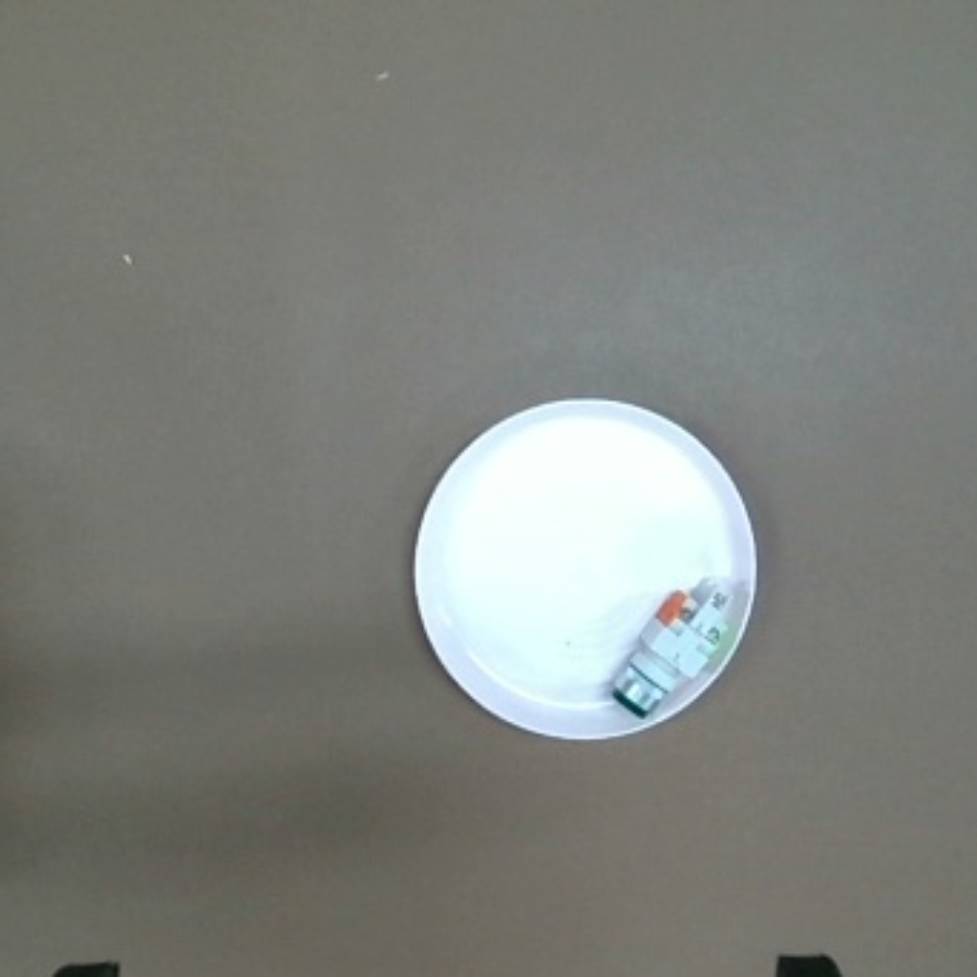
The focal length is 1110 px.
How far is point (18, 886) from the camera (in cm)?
62.7
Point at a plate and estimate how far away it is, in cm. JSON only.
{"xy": [583, 514], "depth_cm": 61.1}
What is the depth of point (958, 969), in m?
0.646
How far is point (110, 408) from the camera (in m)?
0.601
